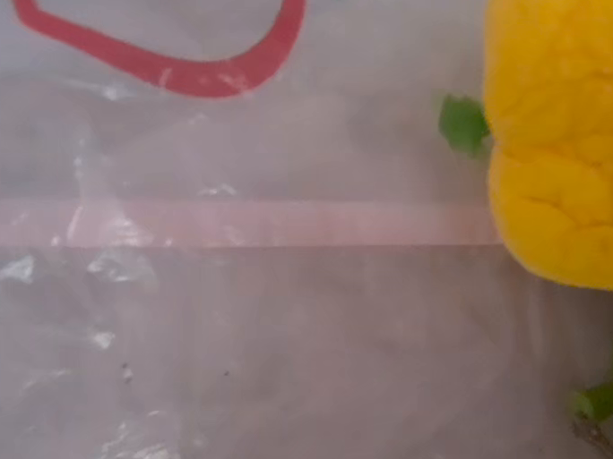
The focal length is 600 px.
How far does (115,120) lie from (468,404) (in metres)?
0.101

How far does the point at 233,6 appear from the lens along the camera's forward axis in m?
0.155

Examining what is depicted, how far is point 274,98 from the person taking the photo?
151mm

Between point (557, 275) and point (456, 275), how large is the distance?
0.038 metres

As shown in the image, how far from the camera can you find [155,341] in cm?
14.7

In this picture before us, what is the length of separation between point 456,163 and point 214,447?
0.084 metres

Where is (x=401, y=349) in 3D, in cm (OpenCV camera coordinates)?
(2.3, 2.7, 14.0)

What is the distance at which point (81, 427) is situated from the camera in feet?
0.479

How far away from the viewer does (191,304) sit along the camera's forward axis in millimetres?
147

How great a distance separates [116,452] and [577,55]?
4.86 inches

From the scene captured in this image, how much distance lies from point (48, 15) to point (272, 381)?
9.0 centimetres

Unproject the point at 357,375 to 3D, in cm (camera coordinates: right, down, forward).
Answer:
(1.2, 3.3, 14.1)

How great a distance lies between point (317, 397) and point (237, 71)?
2.86 inches

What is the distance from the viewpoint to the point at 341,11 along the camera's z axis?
0.500ft

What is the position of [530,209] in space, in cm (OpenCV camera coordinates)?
(4.0, -0.3, 10.4)

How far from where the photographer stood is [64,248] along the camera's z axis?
151 mm

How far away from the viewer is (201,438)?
0.143 m

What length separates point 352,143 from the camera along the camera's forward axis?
0.148 m
